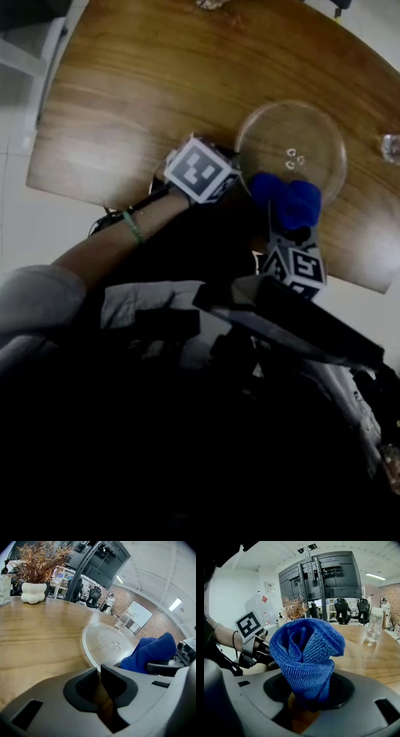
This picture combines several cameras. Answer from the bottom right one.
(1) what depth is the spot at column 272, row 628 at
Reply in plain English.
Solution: 916 mm from the camera.
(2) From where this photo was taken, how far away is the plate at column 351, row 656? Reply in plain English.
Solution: Depth: 147 mm.
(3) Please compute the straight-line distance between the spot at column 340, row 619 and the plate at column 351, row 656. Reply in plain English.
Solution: 2176 mm
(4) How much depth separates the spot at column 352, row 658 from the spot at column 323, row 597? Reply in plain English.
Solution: By about 355 mm.
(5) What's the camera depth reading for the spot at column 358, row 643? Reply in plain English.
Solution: 188 mm from the camera.
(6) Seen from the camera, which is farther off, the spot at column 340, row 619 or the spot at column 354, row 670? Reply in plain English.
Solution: The spot at column 340, row 619, I'd say.
